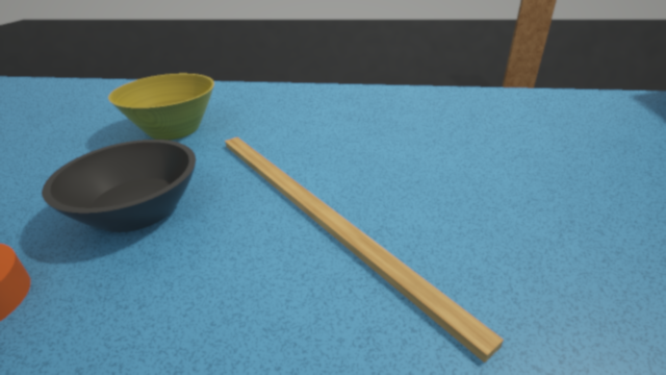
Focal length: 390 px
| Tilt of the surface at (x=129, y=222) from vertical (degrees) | 35° |
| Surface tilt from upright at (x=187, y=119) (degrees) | 30° |
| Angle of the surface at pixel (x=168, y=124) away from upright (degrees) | 30° |
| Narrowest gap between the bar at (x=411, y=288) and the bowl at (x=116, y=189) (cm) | 5 cm |
